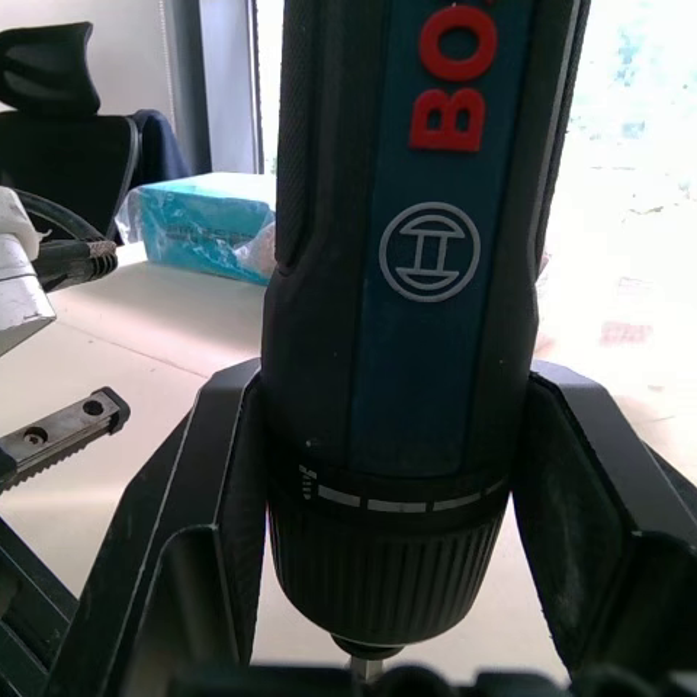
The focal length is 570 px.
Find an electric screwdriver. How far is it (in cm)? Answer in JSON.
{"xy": [423, 109], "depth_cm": 6.1}
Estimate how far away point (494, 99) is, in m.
0.06
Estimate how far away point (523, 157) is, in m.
0.06
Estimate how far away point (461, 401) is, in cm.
7.1
